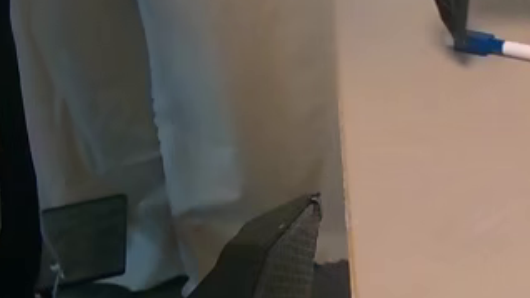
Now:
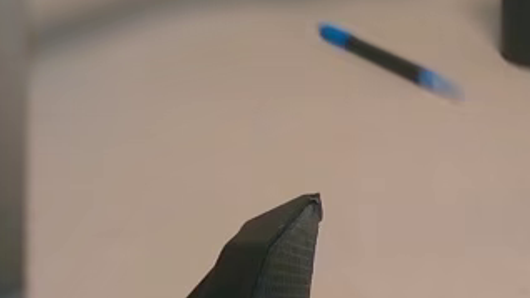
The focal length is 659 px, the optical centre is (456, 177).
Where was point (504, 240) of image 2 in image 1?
out of view
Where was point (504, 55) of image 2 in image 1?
out of view
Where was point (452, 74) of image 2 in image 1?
out of view
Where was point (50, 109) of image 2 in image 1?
[355, 40]
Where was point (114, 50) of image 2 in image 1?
out of view
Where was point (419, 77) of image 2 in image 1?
out of view
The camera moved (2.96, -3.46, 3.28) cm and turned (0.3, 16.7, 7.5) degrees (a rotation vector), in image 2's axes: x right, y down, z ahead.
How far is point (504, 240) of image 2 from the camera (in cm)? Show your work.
Match in image 1: out of view, so can't triangulate
Depth ~ 30.2 cm
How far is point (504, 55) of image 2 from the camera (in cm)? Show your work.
Match in image 1: out of view, so can't triangulate
Depth ~ 46.1 cm
